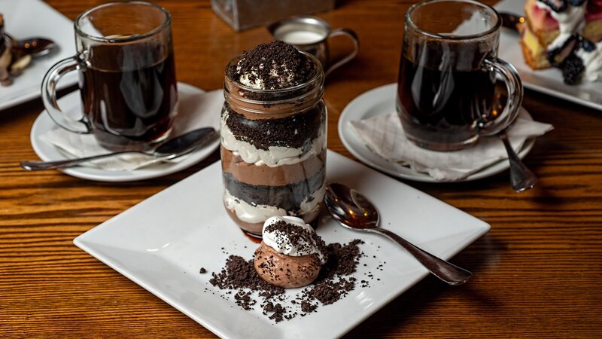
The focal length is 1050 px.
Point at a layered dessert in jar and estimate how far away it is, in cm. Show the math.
Pixel: (273, 136)
Edges: (259, 233), (276, 41)
Size in the image = sqrt((276 - 259)^2 + (233 - 41)^2) = 193 px
True size: about 13.4 cm
Distance from the camera = focal length * true size / size in the image = 1050 * 13.4 / 193 = 72.9 cm
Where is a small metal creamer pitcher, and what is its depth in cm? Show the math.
Pixel: (313, 38)
Edges: (272, 23), (357, 54)
Size in the image = sqrt((357 - 272)^2 + (54 - 23)^2) = 90 px
True size: about 8.8 cm
Distance from the camera = focal length * true size / size in the image = 1050 * 8.8 / 90 = 102.7 cm
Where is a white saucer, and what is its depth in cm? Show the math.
Pixel: (385, 106)
Edges: (339, 118), (501, 171)
Size in the image = sqrt((501 - 339)^2 + (171 - 118)^2) = 170 px
True size: about 14.9 cm
Distance from the camera = focal length * true size / size in the image = 1050 * 14.9 / 170 = 92.0 cm
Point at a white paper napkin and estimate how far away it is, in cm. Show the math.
Pixel: (441, 162)
Edges: (364, 142), (552, 129)
Size in the image = sqrt((552 - 364)^2 + (142 - 129)^2) = 188 px
True size: about 15.7 cm
Distance from the camera = focal length * true size / size in the image = 1050 * 15.7 / 188 = 87.7 cm
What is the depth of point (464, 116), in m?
0.854
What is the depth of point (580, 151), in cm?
89.1
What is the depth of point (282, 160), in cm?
73.8
